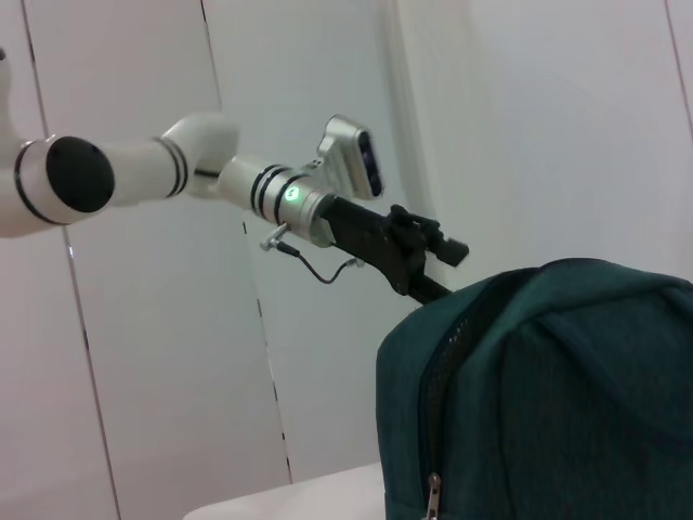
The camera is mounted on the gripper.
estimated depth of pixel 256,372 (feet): 5
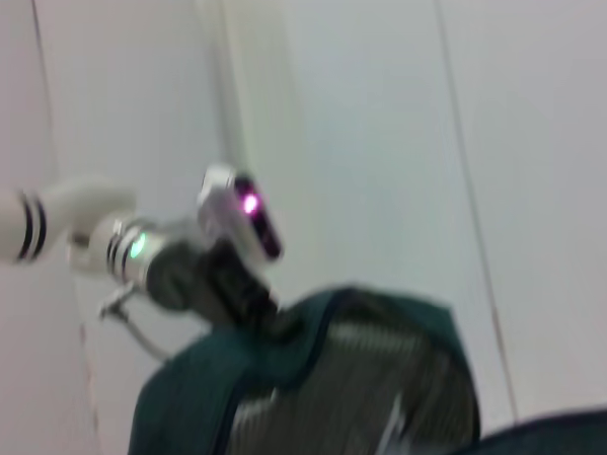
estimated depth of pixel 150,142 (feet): 5
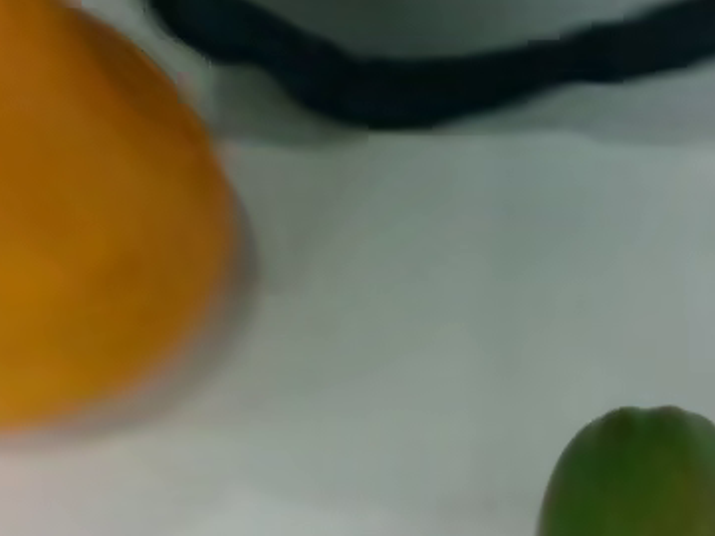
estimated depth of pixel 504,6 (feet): 1
